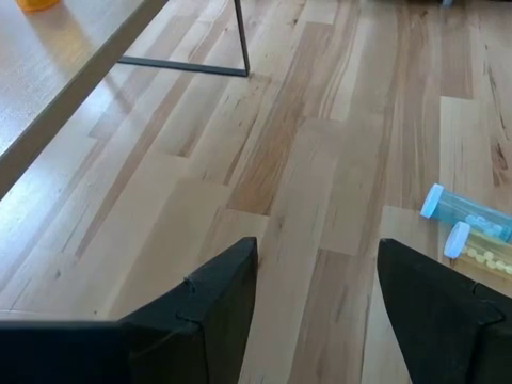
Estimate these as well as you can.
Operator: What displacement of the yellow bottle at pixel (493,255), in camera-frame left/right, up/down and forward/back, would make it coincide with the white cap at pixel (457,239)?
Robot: left by 2.9cm / up by 1.2cm / back by 0.7cm
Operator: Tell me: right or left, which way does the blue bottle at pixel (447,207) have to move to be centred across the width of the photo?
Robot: left
